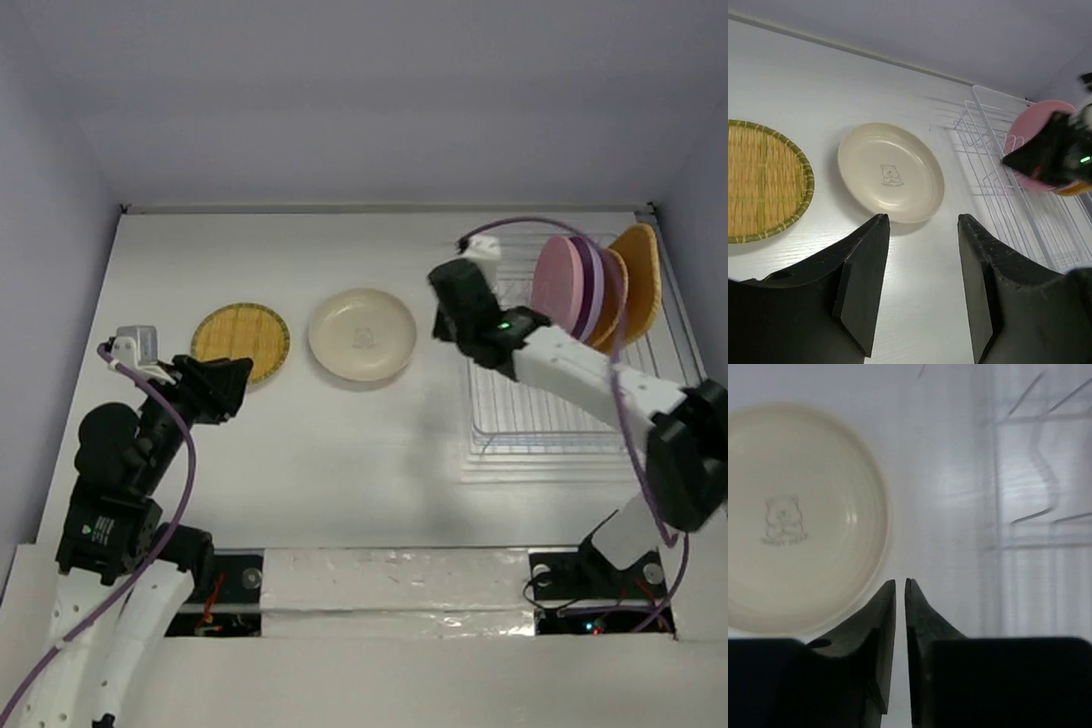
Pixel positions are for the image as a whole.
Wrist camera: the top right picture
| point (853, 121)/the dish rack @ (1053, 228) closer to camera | point (853, 121) |
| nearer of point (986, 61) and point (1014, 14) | point (1014, 14) |
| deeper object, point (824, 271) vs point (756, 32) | point (756, 32) |
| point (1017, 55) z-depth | 82.9 centimetres |
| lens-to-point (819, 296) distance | 6.2 centimetres |
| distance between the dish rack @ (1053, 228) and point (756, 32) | 72.8 centimetres |
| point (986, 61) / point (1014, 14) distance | 14.2 centimetres |
